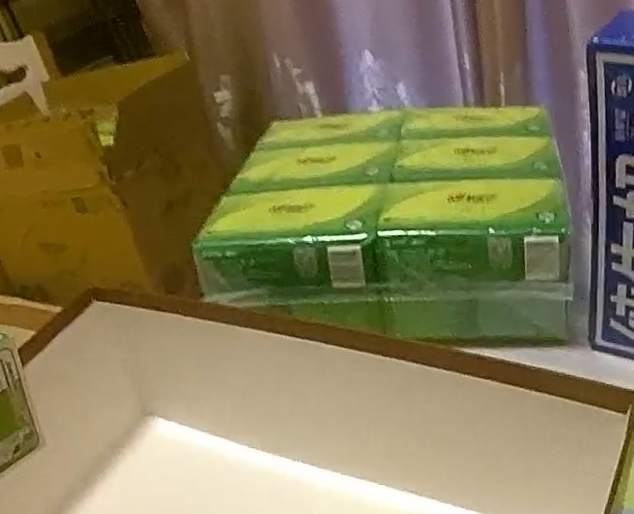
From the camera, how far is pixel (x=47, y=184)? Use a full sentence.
The estimated depth of pixel (x=47, y=184) from the camera is 47 inches.
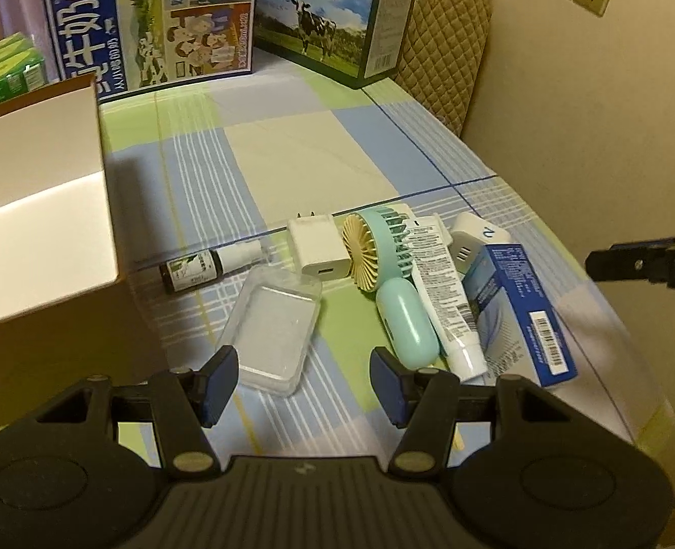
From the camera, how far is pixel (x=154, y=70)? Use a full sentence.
The estimated depth of pixel (x=154, y=70) from the camera is 17 inches.
